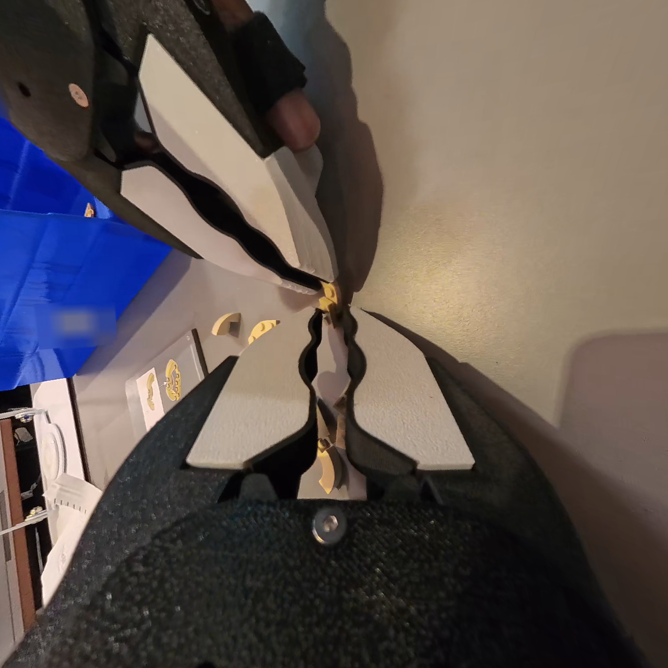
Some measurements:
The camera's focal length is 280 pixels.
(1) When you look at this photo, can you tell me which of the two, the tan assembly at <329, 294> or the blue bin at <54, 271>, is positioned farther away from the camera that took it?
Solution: The blue bin is deeper.
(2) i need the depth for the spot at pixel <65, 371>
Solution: Its depth is about 33.3 cm.
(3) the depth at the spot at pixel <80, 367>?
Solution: 34.5 cm from the camera.
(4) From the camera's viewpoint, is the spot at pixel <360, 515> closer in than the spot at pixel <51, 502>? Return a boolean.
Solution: True
